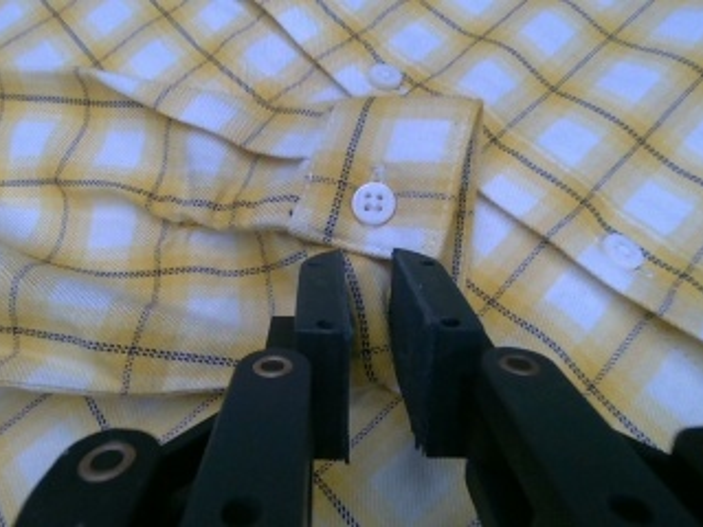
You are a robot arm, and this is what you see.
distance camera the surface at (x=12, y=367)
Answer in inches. About 4.4 inches.
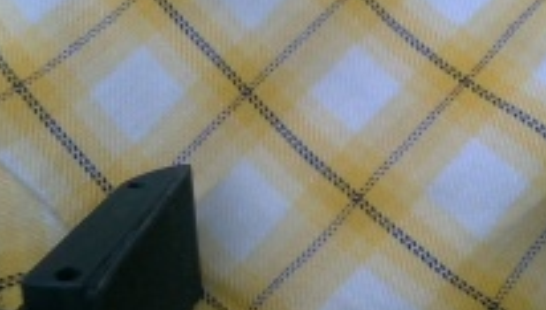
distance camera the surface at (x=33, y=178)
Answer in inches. About 4.3 inches.
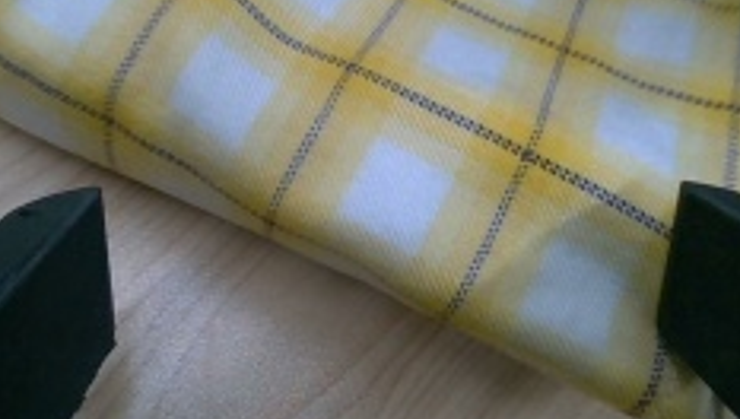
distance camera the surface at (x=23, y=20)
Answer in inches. About 4.2 inches.
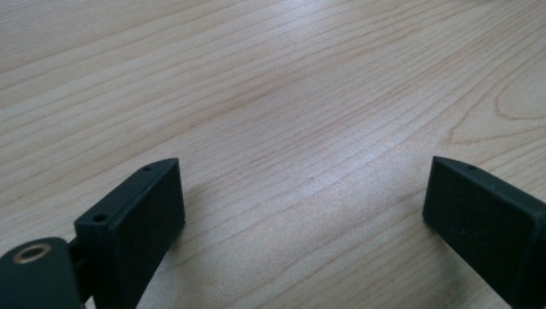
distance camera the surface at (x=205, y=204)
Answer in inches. About 4.0 inches.
